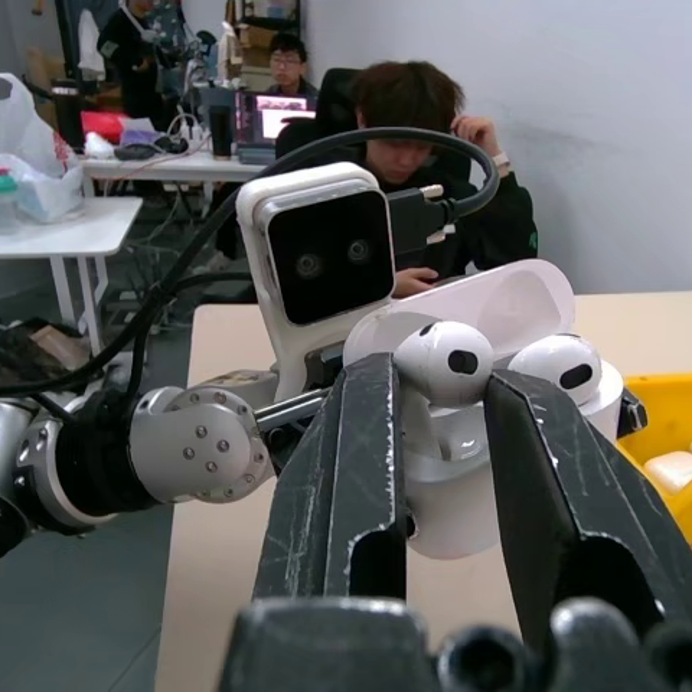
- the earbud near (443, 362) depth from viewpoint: 9.5 cm.
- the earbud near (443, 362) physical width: 1.6 cm.
